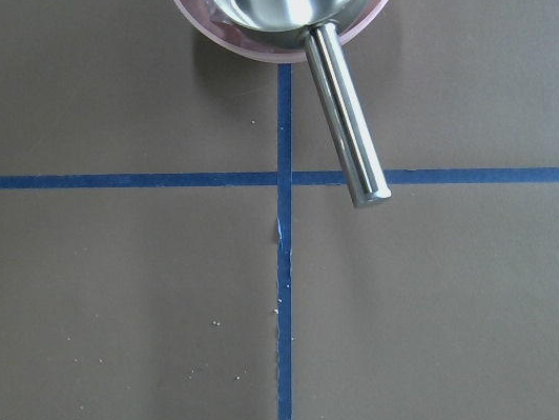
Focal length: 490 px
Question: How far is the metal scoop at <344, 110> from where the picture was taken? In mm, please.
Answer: roughly 239 mm

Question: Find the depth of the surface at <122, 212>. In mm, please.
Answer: roughly 362 mm

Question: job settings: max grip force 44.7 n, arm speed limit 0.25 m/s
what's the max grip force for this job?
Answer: 44.7 n

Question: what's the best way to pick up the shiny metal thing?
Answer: grip it by its handle

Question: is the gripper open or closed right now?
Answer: can't tell, no gripper fingers are visible

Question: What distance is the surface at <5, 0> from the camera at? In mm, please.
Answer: roughly 373 mm

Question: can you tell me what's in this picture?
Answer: a shiny metal scoop-like utensil with a long handle rests on a pinkish round container, on a grey surface crossed by blue lines.

